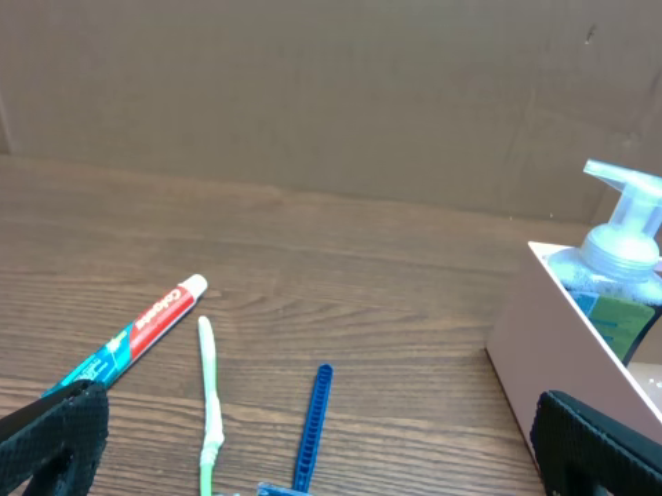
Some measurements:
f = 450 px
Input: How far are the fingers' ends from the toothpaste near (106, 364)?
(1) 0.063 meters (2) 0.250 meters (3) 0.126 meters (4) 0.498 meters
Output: 2
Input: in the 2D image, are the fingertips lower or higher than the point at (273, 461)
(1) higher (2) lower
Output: 1
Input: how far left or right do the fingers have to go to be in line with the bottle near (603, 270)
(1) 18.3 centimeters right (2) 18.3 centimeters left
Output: 1
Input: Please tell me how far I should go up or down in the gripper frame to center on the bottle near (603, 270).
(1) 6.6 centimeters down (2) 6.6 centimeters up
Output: 1
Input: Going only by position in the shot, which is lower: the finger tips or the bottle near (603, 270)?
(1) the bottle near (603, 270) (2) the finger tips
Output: 2
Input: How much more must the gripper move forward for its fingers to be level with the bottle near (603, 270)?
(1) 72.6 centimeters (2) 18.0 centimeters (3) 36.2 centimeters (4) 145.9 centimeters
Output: 2
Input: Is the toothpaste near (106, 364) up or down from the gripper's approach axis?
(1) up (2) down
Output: 2
